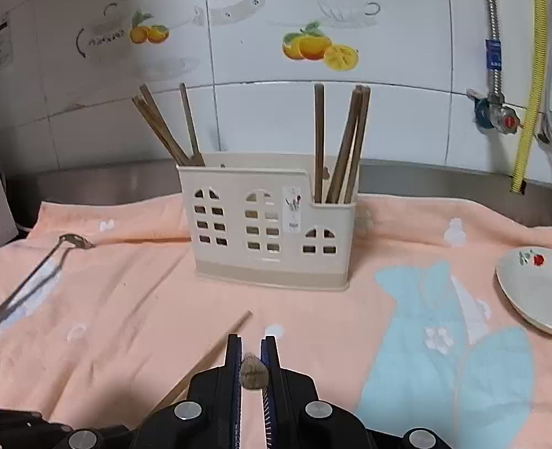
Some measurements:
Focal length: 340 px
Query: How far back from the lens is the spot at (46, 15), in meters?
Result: Around 0.403 m.
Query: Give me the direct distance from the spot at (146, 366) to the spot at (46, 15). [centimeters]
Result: It's about 59.0 cm.
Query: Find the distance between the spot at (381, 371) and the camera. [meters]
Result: About 0.272 m from the camera.
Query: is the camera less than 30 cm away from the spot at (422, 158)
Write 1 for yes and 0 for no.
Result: 0
